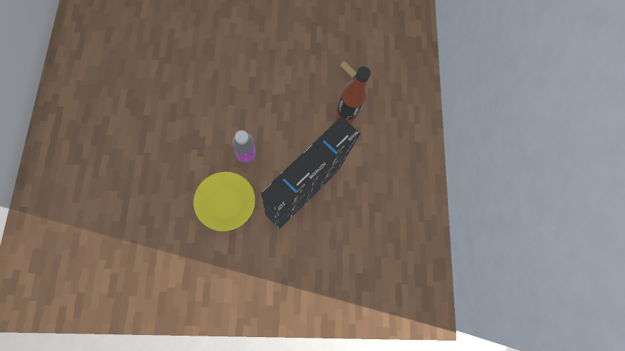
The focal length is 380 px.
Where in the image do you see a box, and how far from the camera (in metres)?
[308,173], 0.709 metres

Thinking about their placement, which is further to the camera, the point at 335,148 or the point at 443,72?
the point at 443,72

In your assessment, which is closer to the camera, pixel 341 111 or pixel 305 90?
pixel 341 111

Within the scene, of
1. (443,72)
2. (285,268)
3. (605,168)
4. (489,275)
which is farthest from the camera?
(443,72)

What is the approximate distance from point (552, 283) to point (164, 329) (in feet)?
2.808

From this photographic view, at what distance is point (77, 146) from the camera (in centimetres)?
95.8

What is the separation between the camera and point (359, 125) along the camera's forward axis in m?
1.044

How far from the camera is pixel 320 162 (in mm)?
716

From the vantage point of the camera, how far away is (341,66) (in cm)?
107.5

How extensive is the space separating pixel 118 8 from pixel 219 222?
0.689 metres

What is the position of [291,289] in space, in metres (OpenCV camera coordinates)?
(-0.052, 0.278, 0.917)

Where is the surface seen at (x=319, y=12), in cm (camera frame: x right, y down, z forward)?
(2.2, -48.8, 112.6)

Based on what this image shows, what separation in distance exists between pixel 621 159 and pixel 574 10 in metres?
0.330

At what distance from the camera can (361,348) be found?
1639 mm

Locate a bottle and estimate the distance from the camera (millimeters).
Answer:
(244, 147), 884 millimeters

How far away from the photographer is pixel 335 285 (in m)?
0.929

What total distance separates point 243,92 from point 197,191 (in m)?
0.306

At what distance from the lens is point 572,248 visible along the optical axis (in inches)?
28.84

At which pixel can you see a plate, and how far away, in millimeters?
(224, 201), 952 millimeters

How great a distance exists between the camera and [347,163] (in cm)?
101.3
